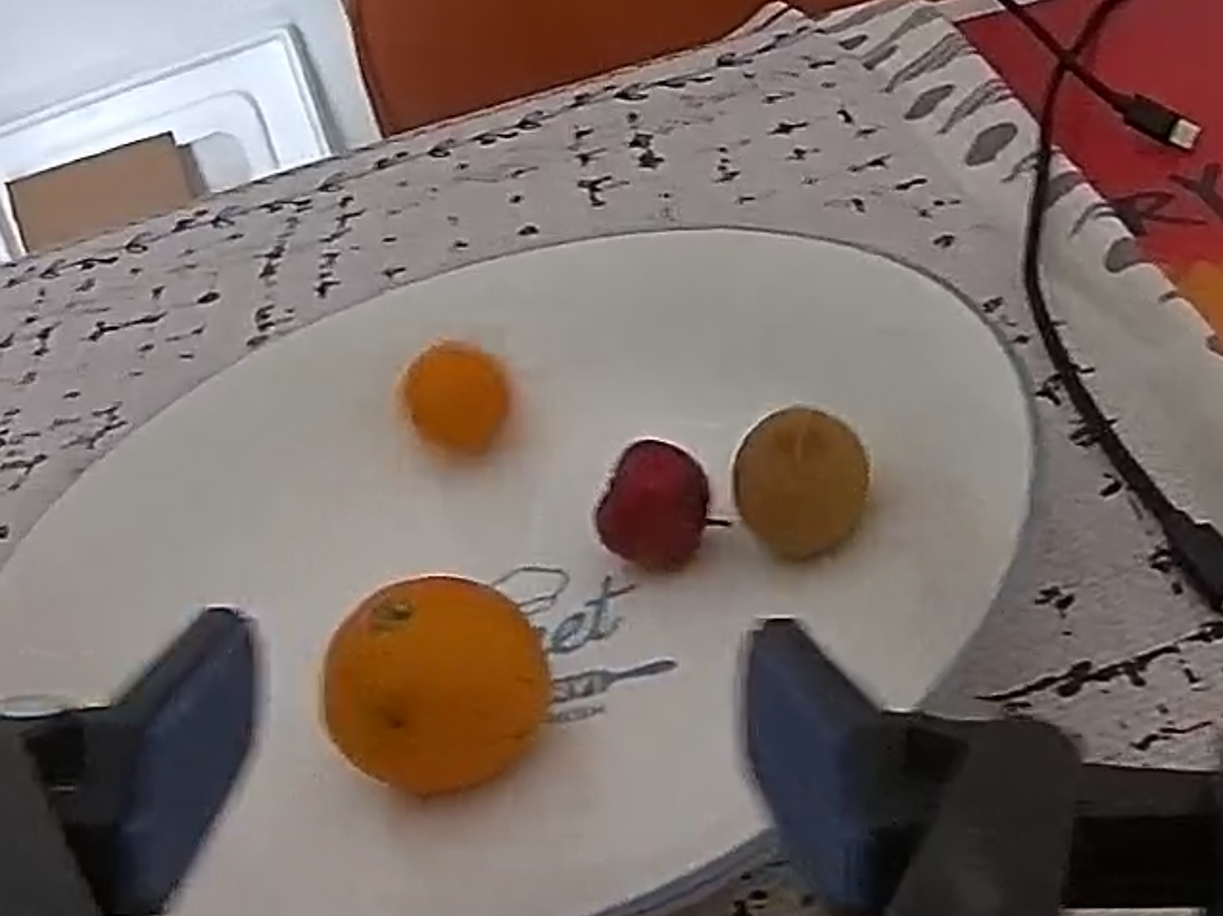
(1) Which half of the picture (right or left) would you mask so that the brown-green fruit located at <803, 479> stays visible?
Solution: left
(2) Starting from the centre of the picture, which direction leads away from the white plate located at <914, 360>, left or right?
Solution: left
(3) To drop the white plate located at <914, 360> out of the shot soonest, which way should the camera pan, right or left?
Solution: left
